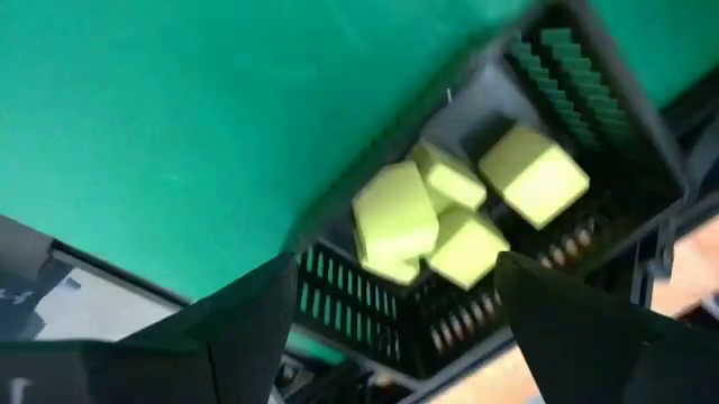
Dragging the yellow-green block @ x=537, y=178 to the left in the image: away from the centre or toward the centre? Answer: Toward the centre.
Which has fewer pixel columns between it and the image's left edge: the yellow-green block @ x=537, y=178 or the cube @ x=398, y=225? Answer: The cube.
